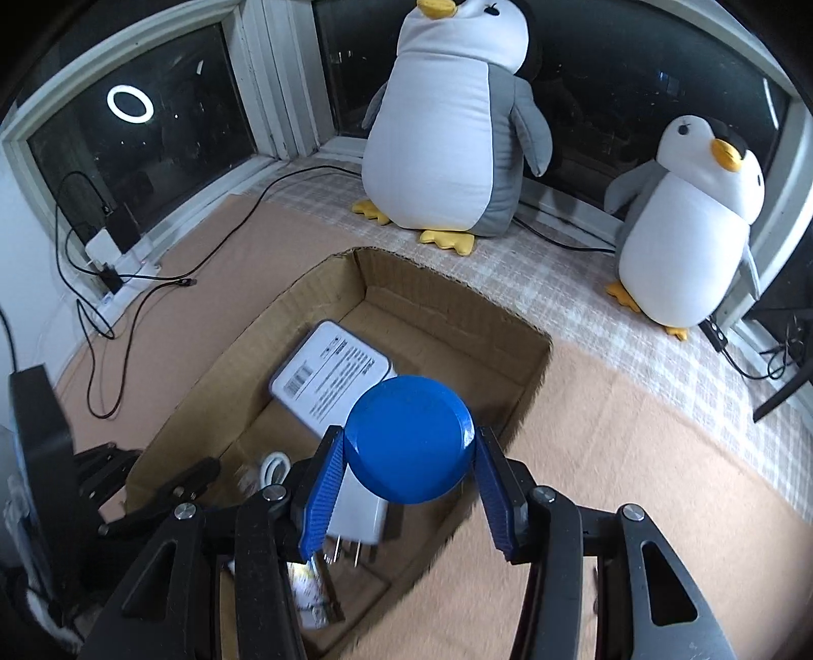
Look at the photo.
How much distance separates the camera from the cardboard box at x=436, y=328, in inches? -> Approximately 9.4 inches
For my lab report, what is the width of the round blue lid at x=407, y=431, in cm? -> Approximately 4.7 centimetres
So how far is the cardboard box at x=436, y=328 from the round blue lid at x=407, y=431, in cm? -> Approximately 14.0 centimetres
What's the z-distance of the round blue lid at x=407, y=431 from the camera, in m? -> Approximately 0.110 metres
